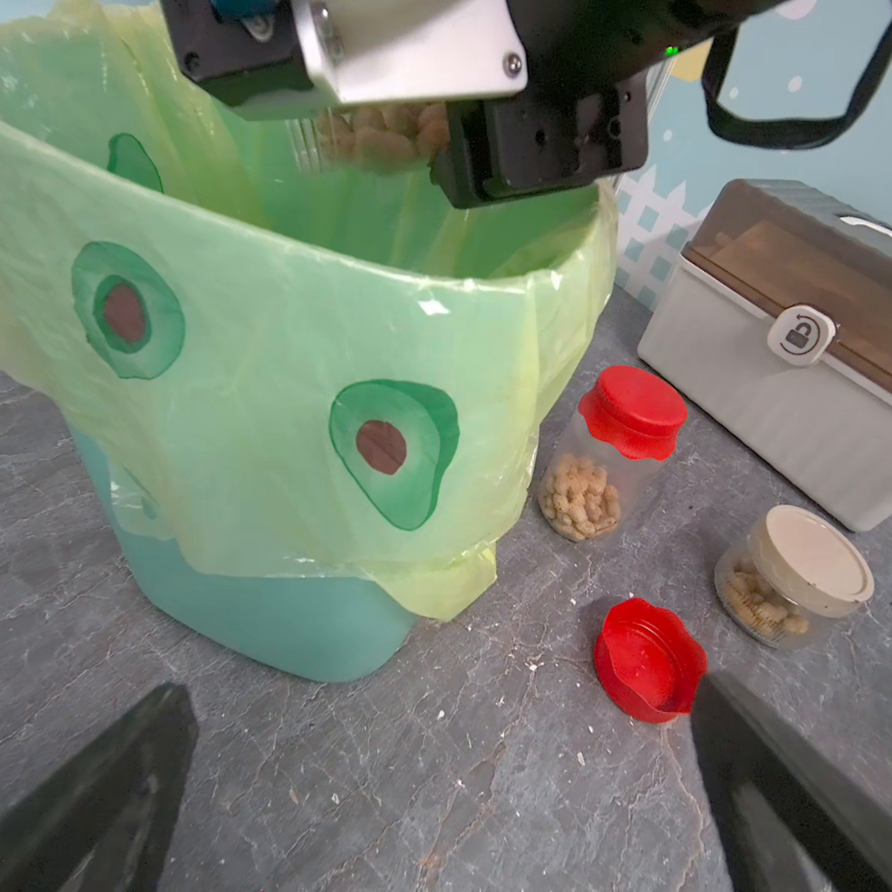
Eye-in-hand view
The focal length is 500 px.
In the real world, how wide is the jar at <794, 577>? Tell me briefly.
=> Approximately 10.1 cm.
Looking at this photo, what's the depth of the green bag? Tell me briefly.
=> It's roughly 12.3 cm from the lens.
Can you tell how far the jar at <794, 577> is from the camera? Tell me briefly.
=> Estimated at 35.2 cm.
